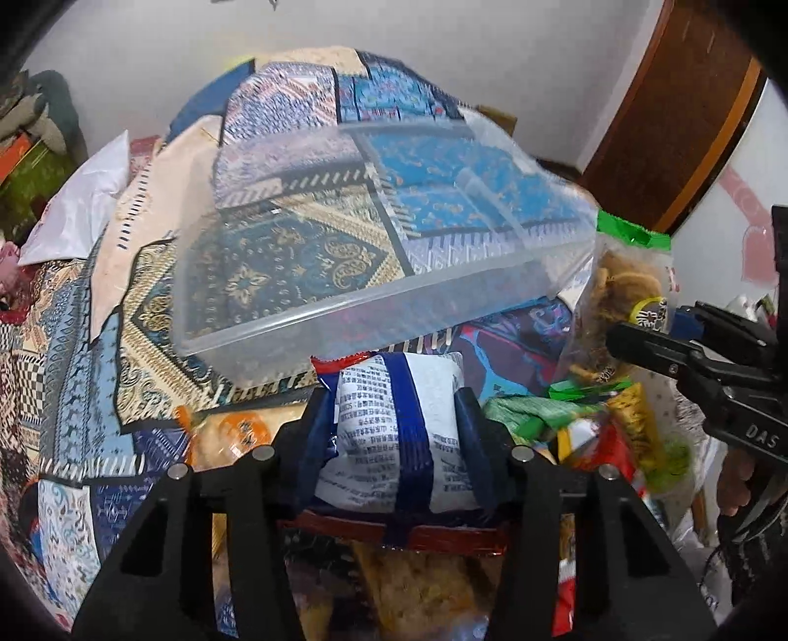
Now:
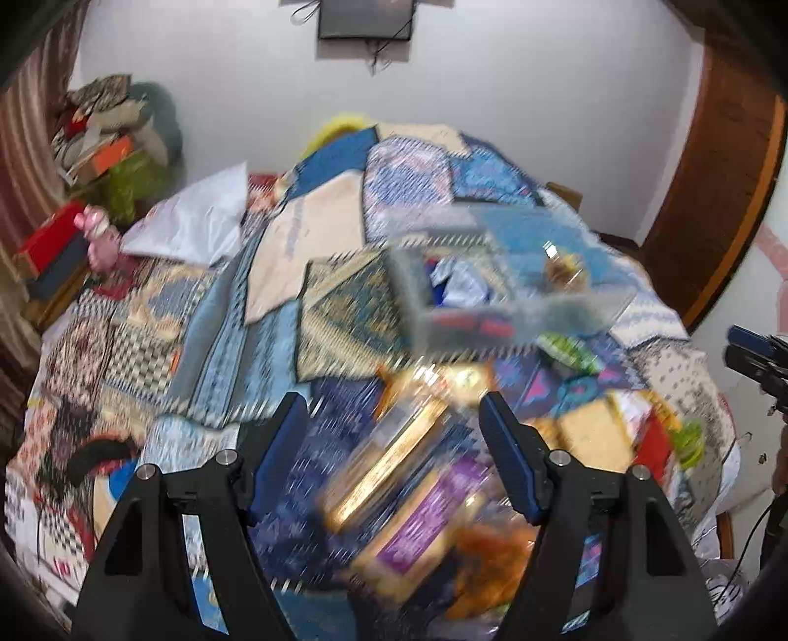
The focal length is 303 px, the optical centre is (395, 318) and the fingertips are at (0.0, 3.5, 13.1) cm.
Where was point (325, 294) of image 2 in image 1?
[145, 296]
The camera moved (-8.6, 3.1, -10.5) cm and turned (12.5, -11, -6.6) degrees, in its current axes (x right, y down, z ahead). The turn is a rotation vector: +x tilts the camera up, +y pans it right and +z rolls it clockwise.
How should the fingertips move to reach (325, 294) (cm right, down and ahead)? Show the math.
Same point in image 1: (145, 296)
Lens distortion: too large to triangulate
Estimated depth: about 32.8 cm
Right of the camera: about -7.7 cm
Down from the camera: about -2.7 cm
From the fingertips = (right, down, depth) - fingertips = (-7.7, -2.7, 32.8) - (0.0, 3.5, 13.1) = (-7.7, -6.2, 19.7) cm
Between the fingers? no
